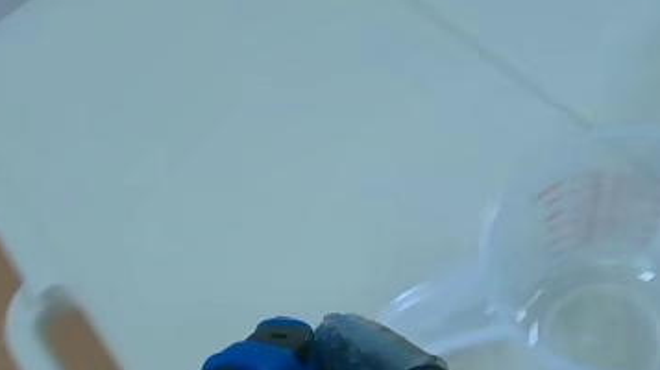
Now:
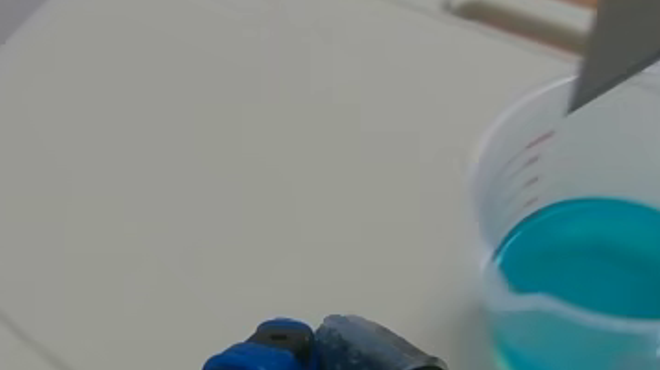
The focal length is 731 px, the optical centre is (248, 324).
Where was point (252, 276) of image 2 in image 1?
out of view
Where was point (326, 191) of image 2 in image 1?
out of view
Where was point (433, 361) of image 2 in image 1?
on the gripper
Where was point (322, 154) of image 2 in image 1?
out of view
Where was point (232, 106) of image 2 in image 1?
out of view
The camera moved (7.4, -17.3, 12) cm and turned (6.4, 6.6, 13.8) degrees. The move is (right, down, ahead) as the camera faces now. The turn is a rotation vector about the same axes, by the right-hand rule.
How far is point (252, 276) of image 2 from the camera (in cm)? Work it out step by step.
Same point in image 1: out of view, so can't triangulate
Estimated depth ≈ 31.6 cm
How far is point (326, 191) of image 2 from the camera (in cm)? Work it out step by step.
Same point in image 1: out of view, so can't triangulate
Estimated depth ≈ 32.8 cm
